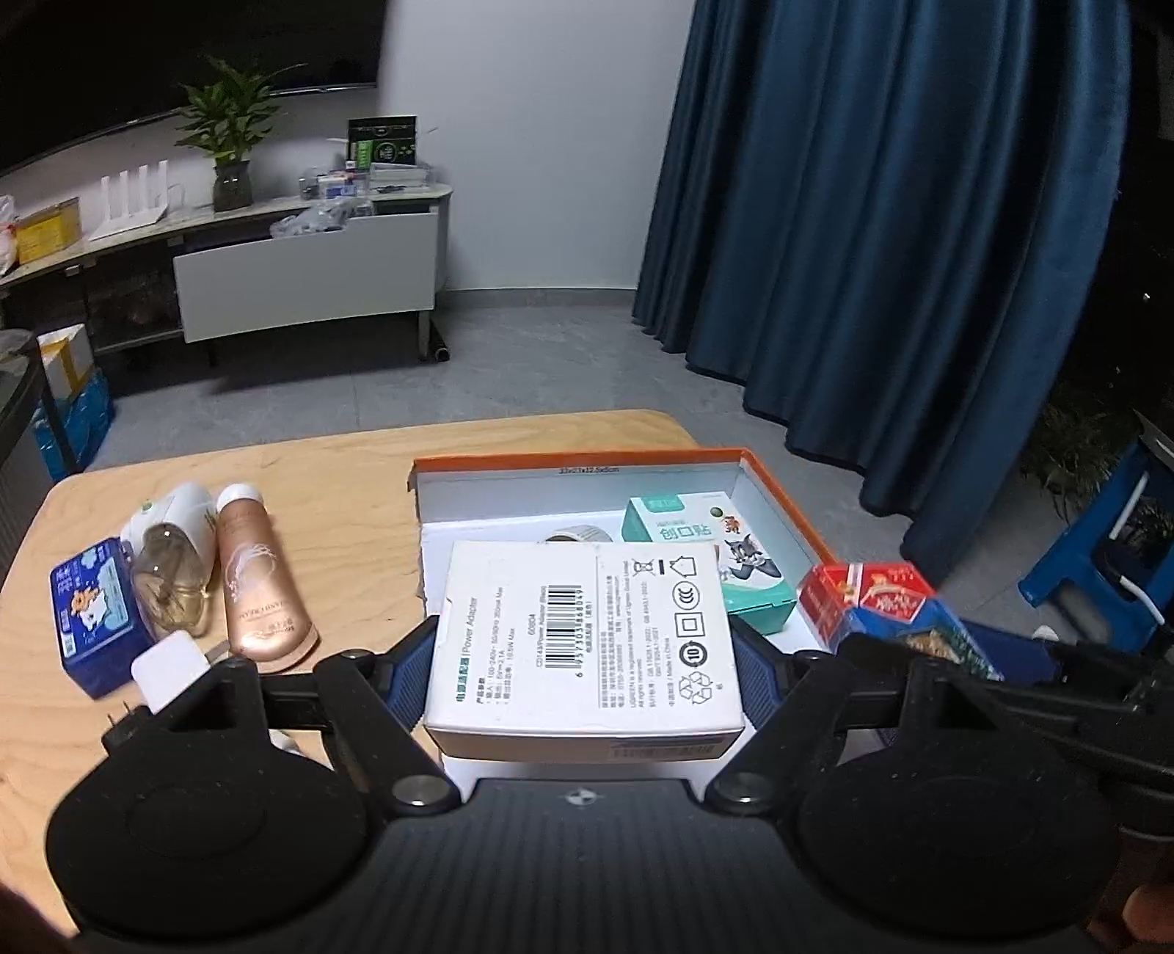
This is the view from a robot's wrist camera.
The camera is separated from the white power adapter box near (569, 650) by 12.8cm.
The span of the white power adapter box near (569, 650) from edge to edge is 7.3cm.
